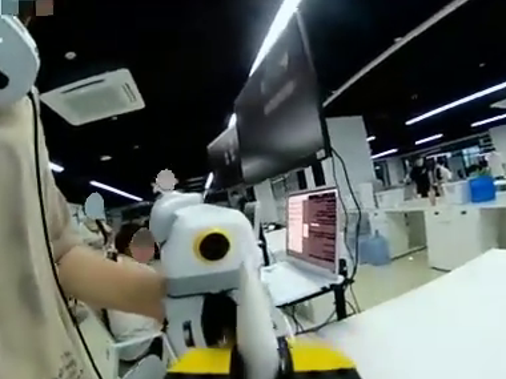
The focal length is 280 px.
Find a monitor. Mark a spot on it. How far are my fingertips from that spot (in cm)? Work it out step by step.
Where the fingertips would meet: pixel (287, 333), depth ≈ 12.8 cm
Monitor: pixel (312, 210), depth ≈ 80.9 cm
Forward = object depth - fingertip depth = 80.9 - 12.8 = 68.1 cm
Right of the fingertips ≈ 13.0 cm
Down from the fingertips ≈ -8.1 cm
Total distance = √(forward² + right² + down²) = √(68.1² + 13.0² + (-8.1)²) = 69.8 cm
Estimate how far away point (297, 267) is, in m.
0.877
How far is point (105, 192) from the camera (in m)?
4.807
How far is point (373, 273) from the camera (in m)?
3.208
